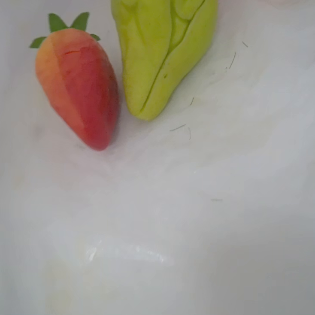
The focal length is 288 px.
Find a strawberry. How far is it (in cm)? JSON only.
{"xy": [79, 85], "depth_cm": 17.0}
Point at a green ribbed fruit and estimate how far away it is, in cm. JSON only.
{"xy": [164, 31], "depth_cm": 16.8}
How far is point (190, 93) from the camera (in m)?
0.20
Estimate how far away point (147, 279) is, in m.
0.17
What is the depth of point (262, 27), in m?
0.19
